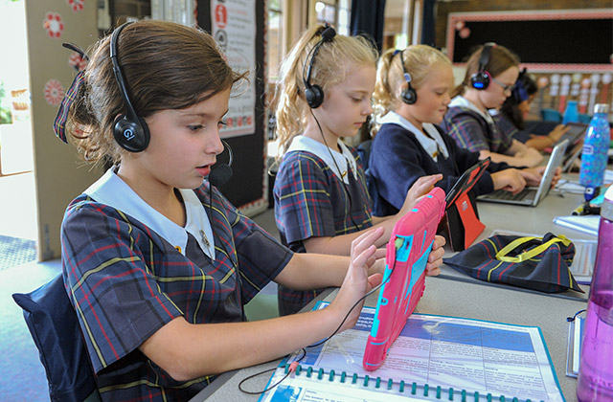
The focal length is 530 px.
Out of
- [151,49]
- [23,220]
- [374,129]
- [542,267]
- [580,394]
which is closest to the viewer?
[580,394]

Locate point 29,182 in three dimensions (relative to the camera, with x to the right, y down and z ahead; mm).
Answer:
(-2318, -156, 4410)

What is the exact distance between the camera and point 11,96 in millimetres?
4262

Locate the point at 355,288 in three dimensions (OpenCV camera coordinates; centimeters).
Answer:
(7, 13, 77)

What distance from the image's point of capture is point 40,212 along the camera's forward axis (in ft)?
8.73

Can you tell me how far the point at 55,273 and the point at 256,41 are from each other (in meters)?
1.92

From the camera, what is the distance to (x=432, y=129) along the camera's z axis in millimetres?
2016

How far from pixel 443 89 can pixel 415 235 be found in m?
1.32

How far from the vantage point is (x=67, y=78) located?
104 inches

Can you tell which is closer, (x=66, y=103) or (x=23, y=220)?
(x=66, y=103)

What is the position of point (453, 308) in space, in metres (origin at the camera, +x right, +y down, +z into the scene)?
(0.27, 0.20, 0.96)

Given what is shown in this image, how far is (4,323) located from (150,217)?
162 cm

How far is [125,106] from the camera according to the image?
778 mm

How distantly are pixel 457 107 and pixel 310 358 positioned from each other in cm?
211

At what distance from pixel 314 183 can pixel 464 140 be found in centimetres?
149

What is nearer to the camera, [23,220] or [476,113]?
[476,113]

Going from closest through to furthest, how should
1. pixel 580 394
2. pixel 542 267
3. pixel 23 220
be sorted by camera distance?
1. pixel 580 394
2. pixel 542 267
3. pixel 23 220

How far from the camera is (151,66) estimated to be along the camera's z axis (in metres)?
0.78

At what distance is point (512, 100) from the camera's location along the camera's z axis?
3.51 m

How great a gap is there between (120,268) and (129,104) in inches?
9.3

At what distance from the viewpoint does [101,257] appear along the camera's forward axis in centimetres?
71

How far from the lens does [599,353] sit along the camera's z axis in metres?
0.61

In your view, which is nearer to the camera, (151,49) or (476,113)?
(151,49)
